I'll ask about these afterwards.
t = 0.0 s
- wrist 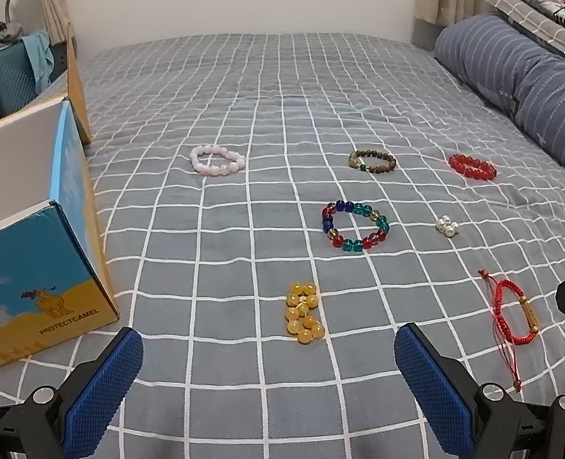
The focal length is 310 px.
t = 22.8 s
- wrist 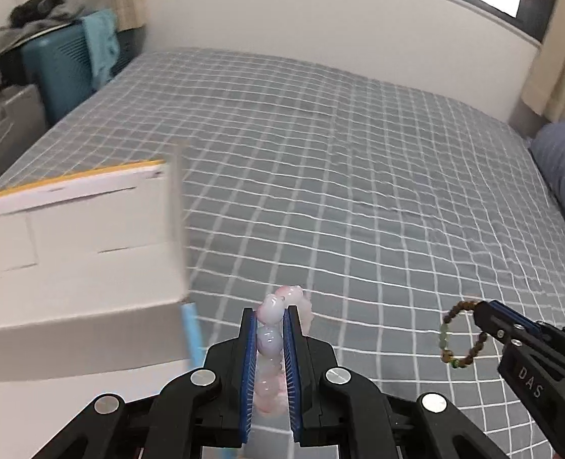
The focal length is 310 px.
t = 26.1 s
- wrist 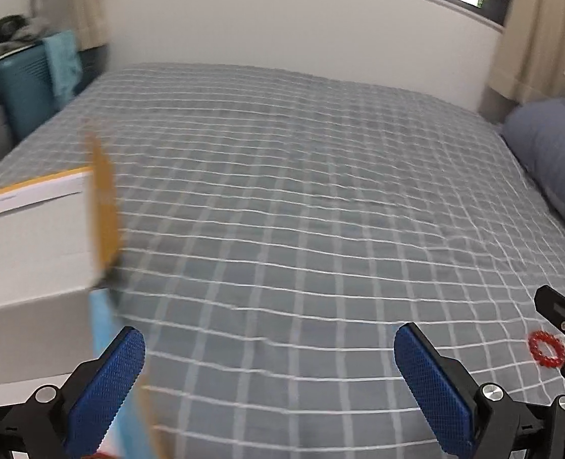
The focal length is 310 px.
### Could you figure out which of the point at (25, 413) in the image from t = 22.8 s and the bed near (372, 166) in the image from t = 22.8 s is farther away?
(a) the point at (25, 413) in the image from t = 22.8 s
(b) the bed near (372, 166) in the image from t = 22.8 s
(b) the bed near (372, 166) in the image from t = 22.8 s

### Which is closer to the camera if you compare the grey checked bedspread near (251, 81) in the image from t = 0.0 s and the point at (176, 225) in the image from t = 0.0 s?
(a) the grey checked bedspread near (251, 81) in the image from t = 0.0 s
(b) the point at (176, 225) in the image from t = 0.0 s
(b) the point at (176, 225) in the image from t = 0.0 s

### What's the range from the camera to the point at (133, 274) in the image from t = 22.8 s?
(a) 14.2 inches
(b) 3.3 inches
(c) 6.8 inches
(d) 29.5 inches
(a) 14.2 inches

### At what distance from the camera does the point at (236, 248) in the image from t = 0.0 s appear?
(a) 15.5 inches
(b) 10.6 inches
(b) 10.6 inches

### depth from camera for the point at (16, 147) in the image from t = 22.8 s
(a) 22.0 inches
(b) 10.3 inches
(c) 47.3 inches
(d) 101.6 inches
(a) 22.0 inches

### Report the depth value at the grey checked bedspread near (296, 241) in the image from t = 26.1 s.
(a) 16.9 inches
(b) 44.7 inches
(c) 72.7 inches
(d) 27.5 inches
(a) 16.9 inches

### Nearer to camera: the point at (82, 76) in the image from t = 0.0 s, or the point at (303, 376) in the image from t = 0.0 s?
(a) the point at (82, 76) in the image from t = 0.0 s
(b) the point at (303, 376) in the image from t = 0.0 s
(b) the point at (303, 376) in the image from t = 0.0 s

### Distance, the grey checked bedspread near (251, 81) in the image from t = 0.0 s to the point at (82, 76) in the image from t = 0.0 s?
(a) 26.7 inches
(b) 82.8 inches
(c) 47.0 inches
(a) 26.7 inches

